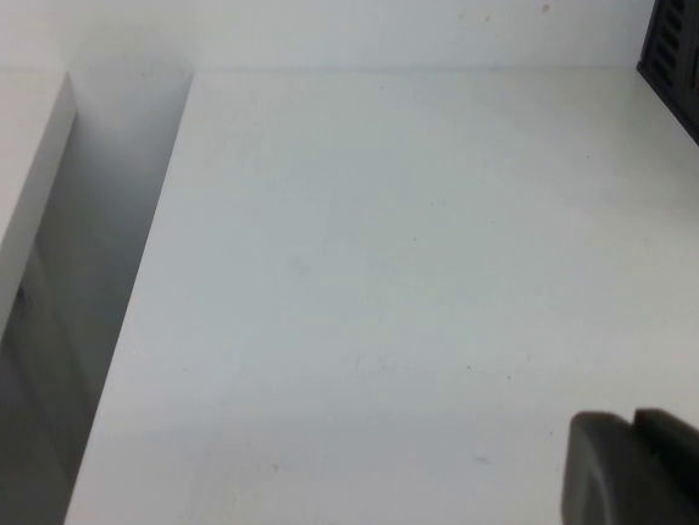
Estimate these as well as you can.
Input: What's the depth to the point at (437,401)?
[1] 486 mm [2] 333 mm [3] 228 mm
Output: [2] 333 mm
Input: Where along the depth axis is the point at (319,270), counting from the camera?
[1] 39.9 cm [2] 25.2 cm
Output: [1] 39.9 cm
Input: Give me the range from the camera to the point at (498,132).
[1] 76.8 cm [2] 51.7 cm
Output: [2] 51.7 cm
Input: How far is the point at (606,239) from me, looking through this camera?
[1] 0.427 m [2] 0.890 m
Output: [1] 0.427 m
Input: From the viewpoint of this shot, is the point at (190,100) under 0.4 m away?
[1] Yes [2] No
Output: [2] No
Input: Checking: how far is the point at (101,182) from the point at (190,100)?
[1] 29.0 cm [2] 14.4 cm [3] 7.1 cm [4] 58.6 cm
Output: [2] 14.4 cm
